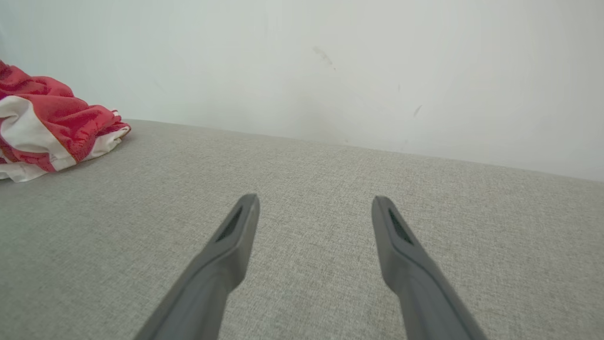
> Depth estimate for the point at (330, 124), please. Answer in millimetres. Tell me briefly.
The point at (330, 124) sits about 512 millimeters away.
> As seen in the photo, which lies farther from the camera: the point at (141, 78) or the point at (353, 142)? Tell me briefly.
Probably the point at (141, 78).
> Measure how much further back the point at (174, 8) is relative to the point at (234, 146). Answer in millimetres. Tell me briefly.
Roughly 188 millimeters farther from the camera.
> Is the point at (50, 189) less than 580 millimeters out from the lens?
yes
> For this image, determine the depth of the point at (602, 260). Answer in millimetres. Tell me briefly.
Its depth is about 163 millimeters.
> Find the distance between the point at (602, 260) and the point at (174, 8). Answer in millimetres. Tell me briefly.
They're about 660 millimeters apart.
